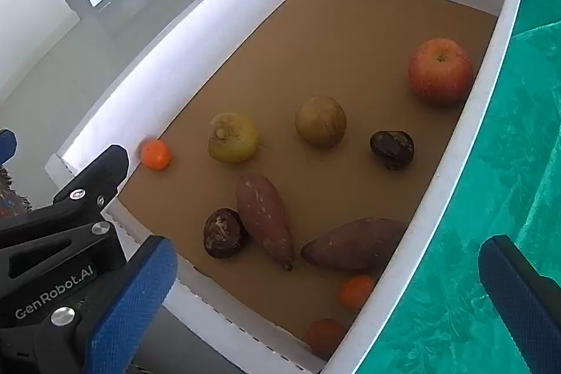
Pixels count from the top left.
<question>If the red apple were slid sideways to the nearer side edge of the photo, which edge would it reach, left or right?</question>
<answer>right</answer>
<question>Does nudging the yellow-green fruit located at x=234, y=137 on its right side, as the camera sees it, move it farther or closer, relative to the brown round fruit located at x=321, y=122?</question>
<answer>farther</answer>
<question>If the arm swaps the places of the brown round fruit located at x=321, y=122 and the red apple, which way does the brown round fruit located at x=321, y=122 travel in the image, right or left?</question>
<answer>right</answer>
